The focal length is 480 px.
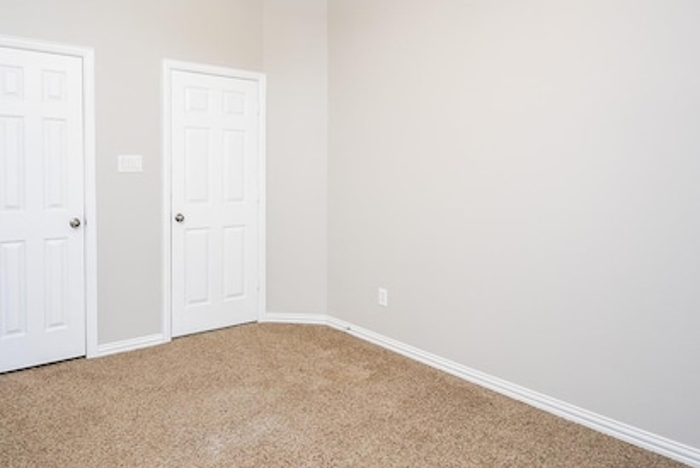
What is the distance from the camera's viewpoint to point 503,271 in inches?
116

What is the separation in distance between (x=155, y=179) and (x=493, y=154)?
2326 millimetres

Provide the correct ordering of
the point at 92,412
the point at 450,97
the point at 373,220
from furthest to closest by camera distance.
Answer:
the point at 373,220 → the point at 450,97 → the point at 92,412

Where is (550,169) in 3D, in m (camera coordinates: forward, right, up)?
(2.69, 1.06, 0.36)

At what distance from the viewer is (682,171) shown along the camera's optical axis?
227 cm

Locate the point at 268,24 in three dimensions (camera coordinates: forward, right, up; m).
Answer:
(3.85, -0.69, 1.76)

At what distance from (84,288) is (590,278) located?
10.1ft

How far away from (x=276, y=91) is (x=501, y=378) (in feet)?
8.80

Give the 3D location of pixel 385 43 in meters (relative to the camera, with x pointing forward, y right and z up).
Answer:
(3.45, 0.25, 1.40)

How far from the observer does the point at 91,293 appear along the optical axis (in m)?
3.19

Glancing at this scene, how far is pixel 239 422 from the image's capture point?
8.15 ft

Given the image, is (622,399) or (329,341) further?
(329,341)

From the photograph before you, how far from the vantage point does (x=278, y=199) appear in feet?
13.2

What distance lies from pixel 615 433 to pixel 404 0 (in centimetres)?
282

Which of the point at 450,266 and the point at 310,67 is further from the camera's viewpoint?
the point at 310,67

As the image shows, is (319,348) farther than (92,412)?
Yes

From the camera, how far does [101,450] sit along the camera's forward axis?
2.19 metres

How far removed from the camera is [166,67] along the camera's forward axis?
11.0 ft

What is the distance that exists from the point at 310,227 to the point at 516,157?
1.82m

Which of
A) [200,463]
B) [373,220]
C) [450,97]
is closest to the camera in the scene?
[200,463]

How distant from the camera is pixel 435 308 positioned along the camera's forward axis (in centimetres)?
332

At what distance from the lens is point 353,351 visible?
3.53 meters

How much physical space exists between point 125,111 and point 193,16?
0.93m
